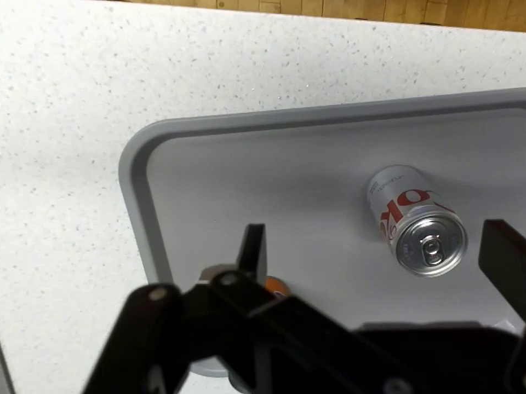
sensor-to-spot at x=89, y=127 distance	37 centimetres.
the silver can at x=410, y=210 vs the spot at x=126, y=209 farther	The spot at x=126, y=209.
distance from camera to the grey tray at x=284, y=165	38 centimetres.
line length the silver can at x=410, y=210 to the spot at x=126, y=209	25 centimetres.
